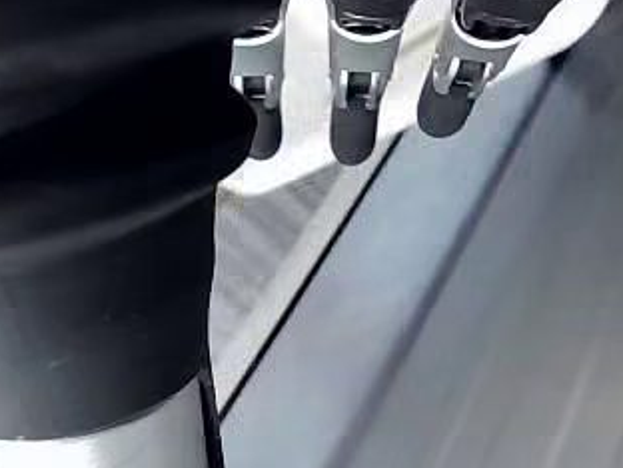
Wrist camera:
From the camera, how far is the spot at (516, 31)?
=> Looks like 5.3in.
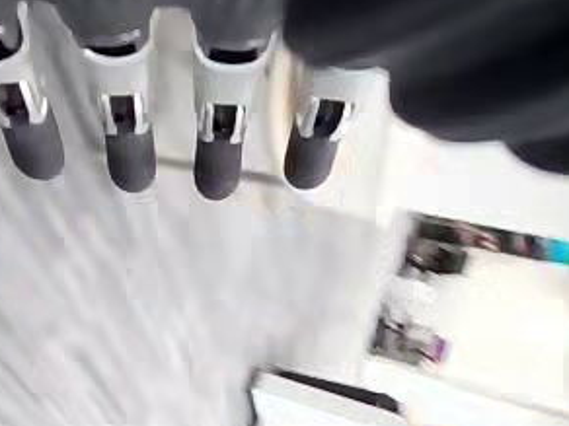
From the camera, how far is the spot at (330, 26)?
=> Looks like 2.6in.
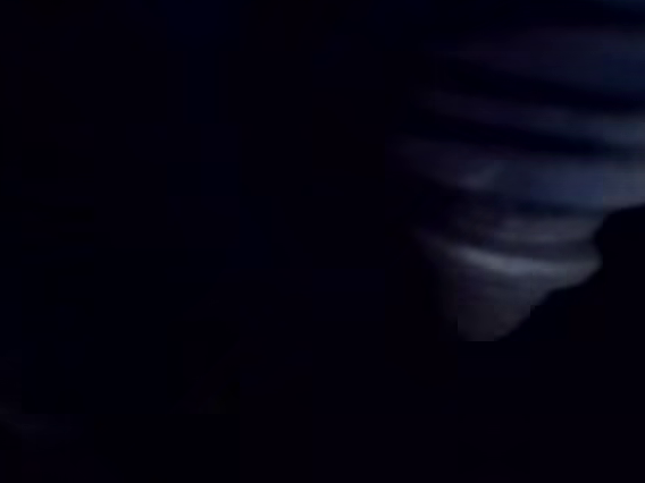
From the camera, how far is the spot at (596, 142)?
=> Looks like 1.8in.
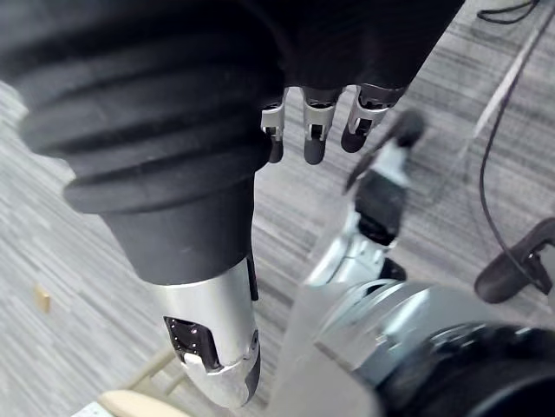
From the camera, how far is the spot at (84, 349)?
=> Looks like 49.4in.
